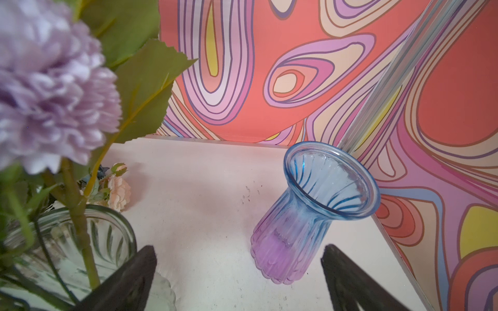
<question>Judging by the picture, is the gripper right of the thick green stem at [78, 206] or left of it?</question>
<answer>right</answer>
<question>Which is it in the photo: is the fluffy lilac pompom at [40, 91] up or down from the thick green stem at [78, 206]?</question>
<answer>up</answer>
<question>gripper goes 0.02 m forward, fingertips short of the thick green stem at [78, 206]? Yes or no?</question>
<answer>yes</answer>
